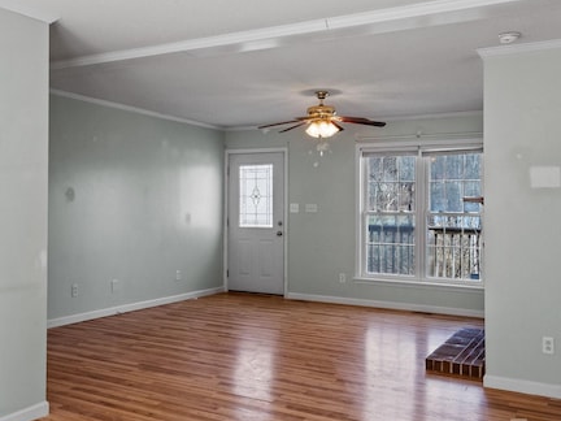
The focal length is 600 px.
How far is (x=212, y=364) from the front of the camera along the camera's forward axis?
5080 millimetres

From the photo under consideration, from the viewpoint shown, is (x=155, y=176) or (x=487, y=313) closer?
(x=487, y=313)

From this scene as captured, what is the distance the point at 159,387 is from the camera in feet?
14.4

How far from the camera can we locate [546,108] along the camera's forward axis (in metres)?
4.47

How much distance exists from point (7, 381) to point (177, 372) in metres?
1.55

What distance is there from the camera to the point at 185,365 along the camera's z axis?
5010mm

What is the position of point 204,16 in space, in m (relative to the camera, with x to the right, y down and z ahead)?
(-0.48, -1.23, 3.70)

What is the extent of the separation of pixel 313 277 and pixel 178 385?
4.37 m

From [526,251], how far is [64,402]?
3461 mm

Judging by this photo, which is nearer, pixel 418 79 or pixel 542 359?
pixel 542 359

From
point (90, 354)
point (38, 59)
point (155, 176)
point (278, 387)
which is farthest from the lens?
point (155, 176)

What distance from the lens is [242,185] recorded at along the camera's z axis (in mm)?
9326

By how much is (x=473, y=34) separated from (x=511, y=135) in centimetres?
84

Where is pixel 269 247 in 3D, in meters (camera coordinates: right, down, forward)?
(-0.18, 0.55, 9.05)

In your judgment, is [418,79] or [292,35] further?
[418,79]

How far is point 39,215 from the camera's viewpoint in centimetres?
371

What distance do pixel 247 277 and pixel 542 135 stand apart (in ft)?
18.2

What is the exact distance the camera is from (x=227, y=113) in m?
7.81

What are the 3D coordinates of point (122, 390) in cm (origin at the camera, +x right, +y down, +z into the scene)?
(-115, 130, 430)

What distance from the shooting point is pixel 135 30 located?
156 inches

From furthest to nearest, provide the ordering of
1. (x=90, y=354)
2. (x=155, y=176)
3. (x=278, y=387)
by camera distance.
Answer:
(x=155, y=176) > (x=90, y=354) > (x=278, y=387)

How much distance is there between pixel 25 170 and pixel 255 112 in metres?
4.40

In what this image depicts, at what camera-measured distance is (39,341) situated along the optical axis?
3746mm
